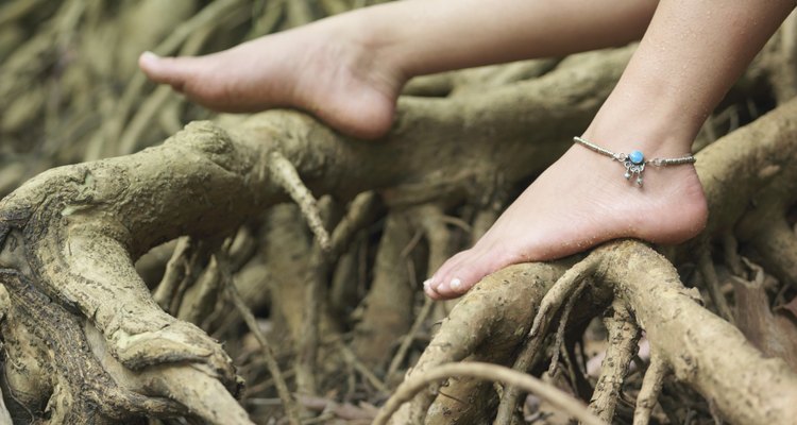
camera to the silver ankle chain near [634, 159] distance pls
Reply in plain English.
Answer: Depth: 106.5 cm.
